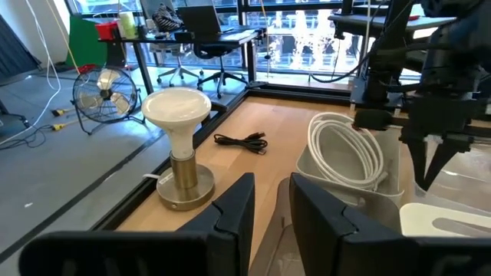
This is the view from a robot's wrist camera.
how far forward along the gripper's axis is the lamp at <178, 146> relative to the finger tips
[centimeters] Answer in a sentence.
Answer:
Looking down the gripper's axis, the fingertips are behind the lamp at <178, 146> by 24.5 centimeters.
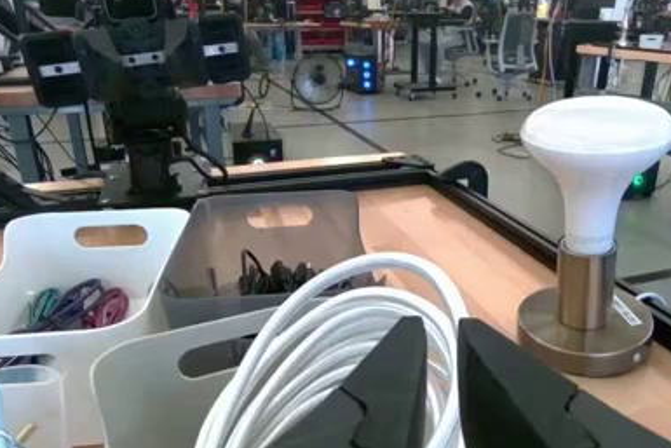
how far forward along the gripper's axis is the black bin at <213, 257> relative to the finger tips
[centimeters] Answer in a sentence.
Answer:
Looking down the gripper's axis, the fingertips are behind the black bin at <213, 257> by 36.5 centimeters.
